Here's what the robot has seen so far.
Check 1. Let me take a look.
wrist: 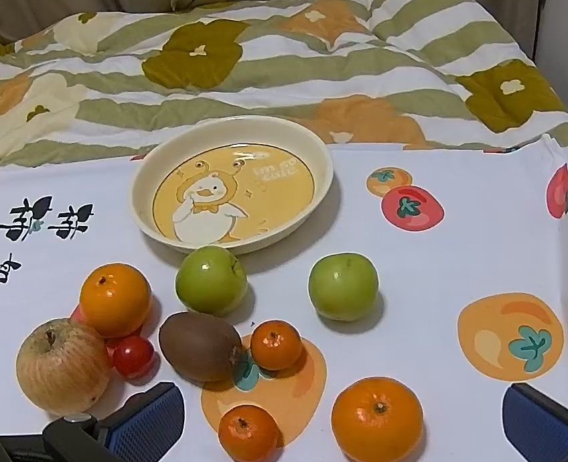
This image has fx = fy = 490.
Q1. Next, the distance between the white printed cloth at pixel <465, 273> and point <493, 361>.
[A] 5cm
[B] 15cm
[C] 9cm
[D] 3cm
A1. [C] 9cm

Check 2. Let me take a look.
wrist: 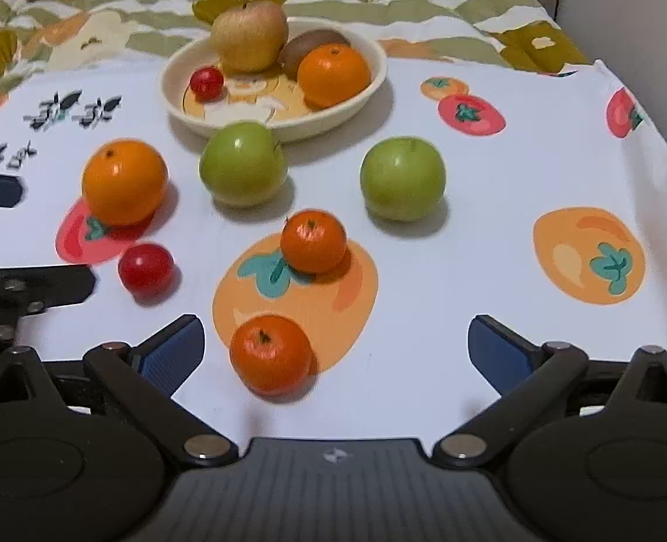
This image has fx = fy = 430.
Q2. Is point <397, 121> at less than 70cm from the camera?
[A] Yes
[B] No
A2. [A] Yes

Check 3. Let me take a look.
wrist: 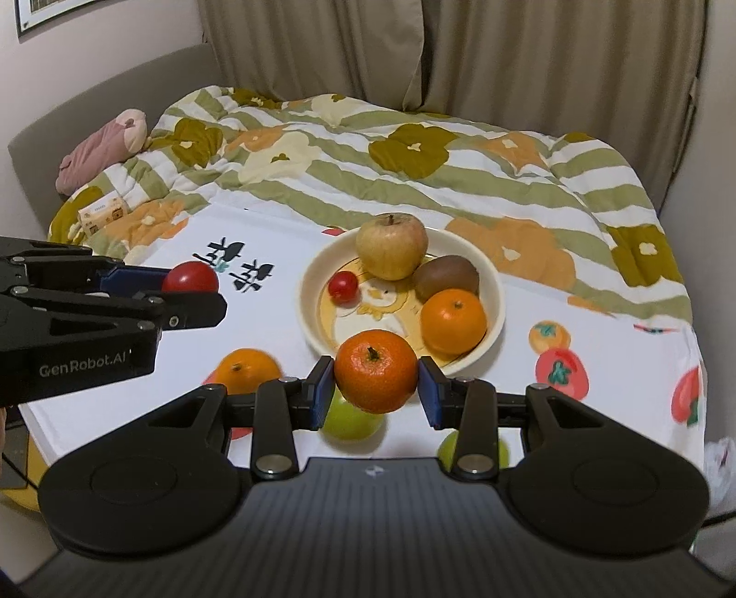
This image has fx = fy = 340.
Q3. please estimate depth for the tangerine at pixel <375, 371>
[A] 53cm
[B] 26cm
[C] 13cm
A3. [C] 13cm

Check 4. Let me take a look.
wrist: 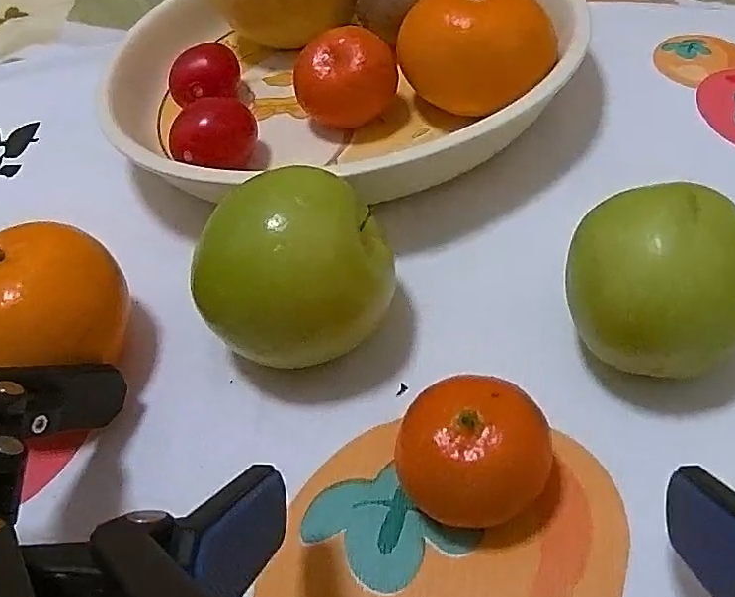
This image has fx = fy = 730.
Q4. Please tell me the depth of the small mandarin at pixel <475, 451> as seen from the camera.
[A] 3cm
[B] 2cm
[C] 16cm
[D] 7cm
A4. [C] 16cm

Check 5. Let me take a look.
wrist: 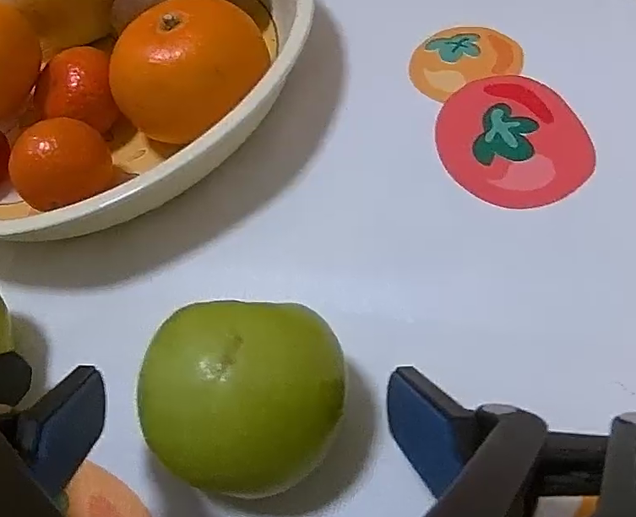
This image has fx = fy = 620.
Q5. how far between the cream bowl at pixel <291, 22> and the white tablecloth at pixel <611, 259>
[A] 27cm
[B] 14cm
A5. [B] 14cm

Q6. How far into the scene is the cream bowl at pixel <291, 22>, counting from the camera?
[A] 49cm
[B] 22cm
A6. [B] 22cm

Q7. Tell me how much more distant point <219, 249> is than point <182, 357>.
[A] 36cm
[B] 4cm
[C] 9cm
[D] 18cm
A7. [C] 9cm

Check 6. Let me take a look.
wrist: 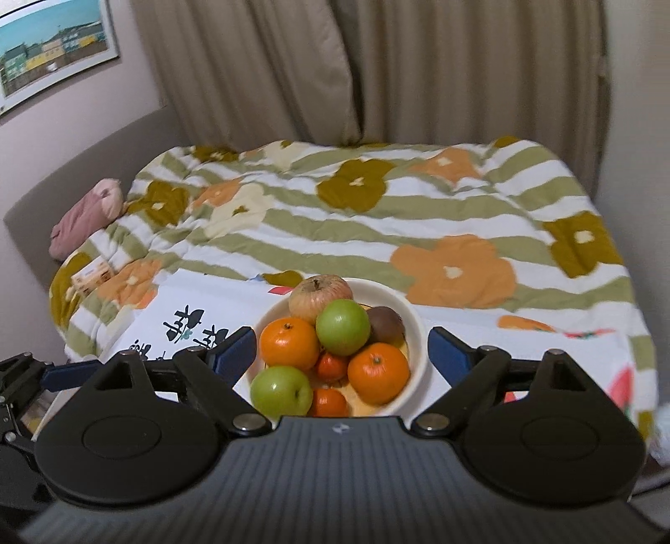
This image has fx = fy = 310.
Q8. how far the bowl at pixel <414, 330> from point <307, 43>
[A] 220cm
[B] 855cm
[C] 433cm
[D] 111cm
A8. [D] 111cm

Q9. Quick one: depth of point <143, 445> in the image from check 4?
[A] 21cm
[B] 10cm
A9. [A] 21cm

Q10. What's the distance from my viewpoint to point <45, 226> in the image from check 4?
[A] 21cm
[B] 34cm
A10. [A] 21cm

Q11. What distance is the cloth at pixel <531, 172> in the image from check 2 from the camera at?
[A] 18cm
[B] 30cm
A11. [B] 30cm

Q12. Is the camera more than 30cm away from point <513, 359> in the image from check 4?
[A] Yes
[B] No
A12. [B] No

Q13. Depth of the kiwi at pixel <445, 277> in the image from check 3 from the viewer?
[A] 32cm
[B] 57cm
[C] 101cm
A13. [A] 32cm

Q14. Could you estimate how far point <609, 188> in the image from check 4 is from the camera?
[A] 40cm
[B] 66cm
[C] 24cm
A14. [C] 24cm

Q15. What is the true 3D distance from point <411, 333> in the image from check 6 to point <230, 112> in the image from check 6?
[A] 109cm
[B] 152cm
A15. [B] 152cm

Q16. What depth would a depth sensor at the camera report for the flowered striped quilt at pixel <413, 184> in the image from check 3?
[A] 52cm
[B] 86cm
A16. [B] 86cm

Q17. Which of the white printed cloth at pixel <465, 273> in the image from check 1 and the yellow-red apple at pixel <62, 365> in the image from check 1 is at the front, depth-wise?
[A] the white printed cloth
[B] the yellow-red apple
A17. [B] the yellow-red apple

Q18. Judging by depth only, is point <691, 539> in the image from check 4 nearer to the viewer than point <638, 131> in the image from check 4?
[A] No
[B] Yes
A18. [B] Yes

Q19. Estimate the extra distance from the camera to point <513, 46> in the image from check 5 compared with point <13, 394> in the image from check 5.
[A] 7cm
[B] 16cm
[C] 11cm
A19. [A] 7cm

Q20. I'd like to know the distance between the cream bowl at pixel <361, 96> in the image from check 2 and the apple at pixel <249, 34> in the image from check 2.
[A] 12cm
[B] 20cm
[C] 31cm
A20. [A] 12cm

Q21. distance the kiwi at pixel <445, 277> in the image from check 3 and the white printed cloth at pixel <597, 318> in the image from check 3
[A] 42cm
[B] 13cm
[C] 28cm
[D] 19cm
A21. [D] 19cm

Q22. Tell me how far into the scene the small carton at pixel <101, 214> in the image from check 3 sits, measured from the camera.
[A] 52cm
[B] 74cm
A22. [B] 74cm

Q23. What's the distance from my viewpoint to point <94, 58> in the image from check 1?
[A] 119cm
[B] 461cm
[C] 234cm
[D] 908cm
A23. [A] 119cm

